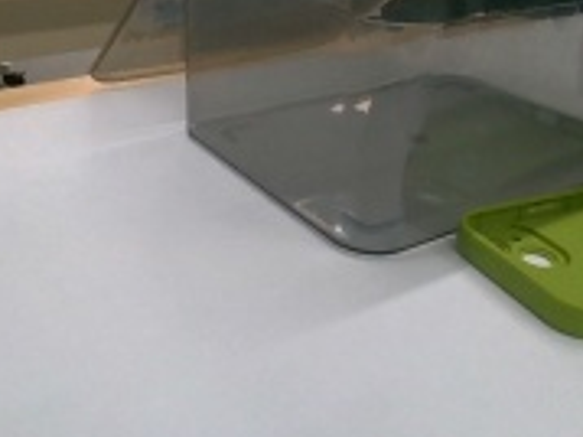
pixel (x=480, y=187) range from camera (millimeters): 315
measured depth of pixel (x=490, y=344) (millimeters): 256
pixel (x=464, y=148) z-depth (millimeters): 296
more distant: pixel (x=369, y=96) or pixel (x=447, y=223): pixel (x=447, y=223)
pixel (x=398, y=34) camera range (millimeters): 249
